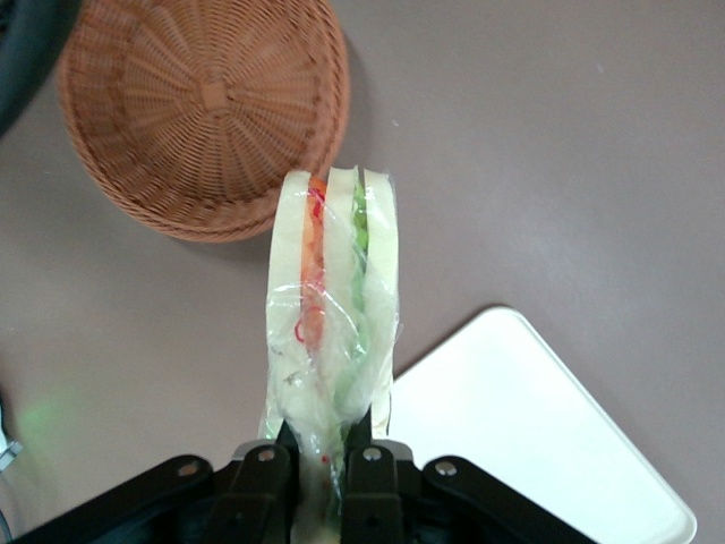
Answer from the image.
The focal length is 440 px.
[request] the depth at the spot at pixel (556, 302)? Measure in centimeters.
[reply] 47.9 centimeters
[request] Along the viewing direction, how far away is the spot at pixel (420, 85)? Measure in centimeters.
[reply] 44.6 centimeters
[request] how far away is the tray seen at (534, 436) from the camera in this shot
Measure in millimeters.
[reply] 512 millimeters
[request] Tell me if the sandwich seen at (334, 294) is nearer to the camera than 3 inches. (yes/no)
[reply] no
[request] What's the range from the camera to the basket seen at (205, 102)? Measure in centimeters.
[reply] 46.2 centimeters
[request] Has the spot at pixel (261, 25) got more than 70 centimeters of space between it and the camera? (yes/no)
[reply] no
